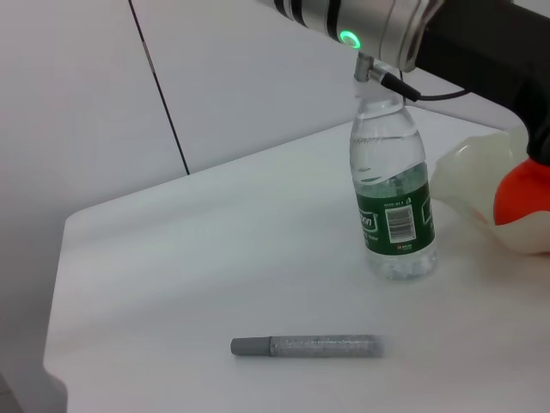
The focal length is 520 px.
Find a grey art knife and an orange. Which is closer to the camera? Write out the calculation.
Grey art knife: pixel (308, 345), depth ~ 37.9 cm
Orange: pixel (523, 207), depth ~ 42.6 cm
Comparison: 37.9 < 42.6
Closer to the camera: grey art knife
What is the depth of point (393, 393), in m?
0.34
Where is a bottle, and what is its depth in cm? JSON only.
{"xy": [391, 207], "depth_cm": 40.9}
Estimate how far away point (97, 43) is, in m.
0.75
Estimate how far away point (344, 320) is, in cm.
41.4
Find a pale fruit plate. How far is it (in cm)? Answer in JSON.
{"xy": [467, 177], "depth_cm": 52.0}
